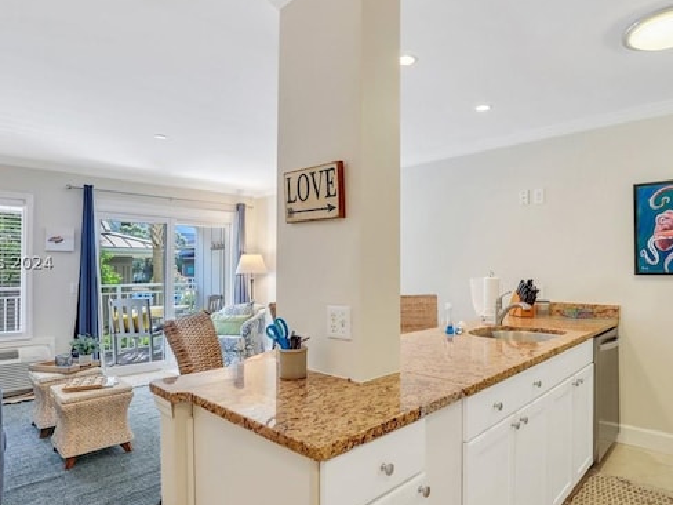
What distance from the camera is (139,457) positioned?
3108 mm

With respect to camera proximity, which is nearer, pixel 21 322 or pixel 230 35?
pixel 230 35

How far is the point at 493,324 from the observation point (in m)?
2.86

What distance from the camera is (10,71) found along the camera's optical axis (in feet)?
9.13

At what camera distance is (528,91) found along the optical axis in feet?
9.15

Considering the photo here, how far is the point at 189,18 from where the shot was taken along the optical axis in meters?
2.13

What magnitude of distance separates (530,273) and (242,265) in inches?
164

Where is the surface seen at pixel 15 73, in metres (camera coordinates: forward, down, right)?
(2.82, -1.07, -1.91)

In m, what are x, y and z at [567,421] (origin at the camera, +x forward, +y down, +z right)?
(2.15, 0.88, 1.21)

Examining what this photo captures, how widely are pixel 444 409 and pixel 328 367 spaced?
0.43m

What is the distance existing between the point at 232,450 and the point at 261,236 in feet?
18.8

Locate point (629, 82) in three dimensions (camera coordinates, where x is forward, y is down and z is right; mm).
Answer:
(2591, -1066, 1836)

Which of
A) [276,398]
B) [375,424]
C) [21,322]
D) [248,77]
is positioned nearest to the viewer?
[375,424]

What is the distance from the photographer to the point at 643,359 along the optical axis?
2952 millimetres

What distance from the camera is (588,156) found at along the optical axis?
325cm

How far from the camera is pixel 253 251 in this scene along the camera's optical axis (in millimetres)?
6897

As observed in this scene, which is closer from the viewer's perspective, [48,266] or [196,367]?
[196,367]

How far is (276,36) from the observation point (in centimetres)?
223

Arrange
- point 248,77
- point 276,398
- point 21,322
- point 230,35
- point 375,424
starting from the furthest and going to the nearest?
point 21,322 → point 248,77 → point 230,35 → point 276,398 → point 375,424

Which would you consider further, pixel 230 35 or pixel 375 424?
pixel 230 35

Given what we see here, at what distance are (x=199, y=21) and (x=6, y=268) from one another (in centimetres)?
424

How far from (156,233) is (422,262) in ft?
12.1

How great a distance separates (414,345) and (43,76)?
9.01 ft
